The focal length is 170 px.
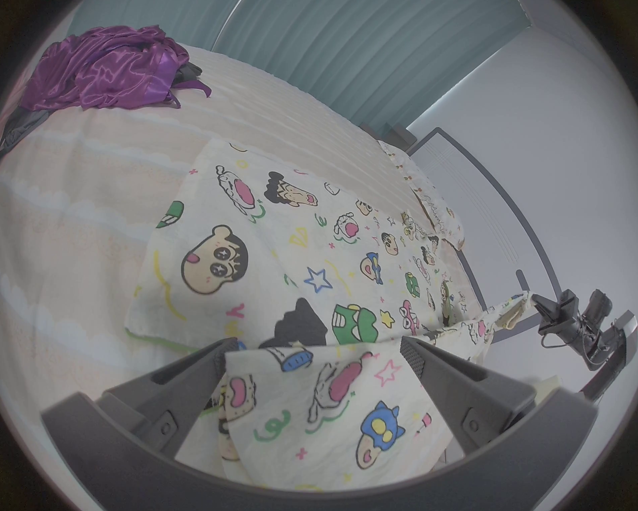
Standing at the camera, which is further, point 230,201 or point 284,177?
point 284,177

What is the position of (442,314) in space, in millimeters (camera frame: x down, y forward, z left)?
(116, 289, -244)

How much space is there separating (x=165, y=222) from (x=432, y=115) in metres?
1.888

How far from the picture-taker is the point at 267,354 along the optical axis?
0.279 feet

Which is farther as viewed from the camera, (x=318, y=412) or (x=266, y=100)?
(x=266, y=100)

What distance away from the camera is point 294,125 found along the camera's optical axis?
32.2cm

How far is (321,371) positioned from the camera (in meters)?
0.098

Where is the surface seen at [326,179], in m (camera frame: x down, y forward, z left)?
(-0.121, 0.262, -0.011)

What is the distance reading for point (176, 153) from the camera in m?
0.123

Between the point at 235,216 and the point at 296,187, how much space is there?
93mm

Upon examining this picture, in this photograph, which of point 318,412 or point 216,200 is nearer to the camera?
point 318,412

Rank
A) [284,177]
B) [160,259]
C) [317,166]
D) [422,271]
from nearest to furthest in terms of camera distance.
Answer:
1. [160,259]
2. [284,177]
3. [317,166]
4. [422,271]

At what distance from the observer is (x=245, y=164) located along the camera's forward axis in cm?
16.0

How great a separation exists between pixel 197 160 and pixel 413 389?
0.992ft

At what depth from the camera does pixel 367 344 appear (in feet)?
0.416

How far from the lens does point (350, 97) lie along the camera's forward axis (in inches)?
40.89

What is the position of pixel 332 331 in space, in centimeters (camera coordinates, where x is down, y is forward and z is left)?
(6.0, 13.1, -1.1)

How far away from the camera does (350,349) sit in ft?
0.382

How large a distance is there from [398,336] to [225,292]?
0.174 metres

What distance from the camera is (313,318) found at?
0.383 ft

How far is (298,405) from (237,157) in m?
0.219

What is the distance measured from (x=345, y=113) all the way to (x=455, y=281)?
1433 mm

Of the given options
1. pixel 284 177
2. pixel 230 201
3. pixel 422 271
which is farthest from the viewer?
pixel 422 271
